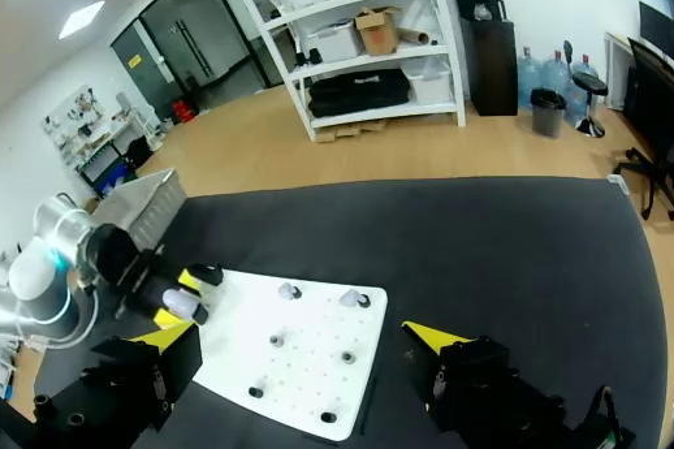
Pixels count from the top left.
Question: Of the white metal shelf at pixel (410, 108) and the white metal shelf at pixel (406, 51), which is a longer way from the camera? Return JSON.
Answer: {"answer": "white metal shelf at pixel (410, 108)"}

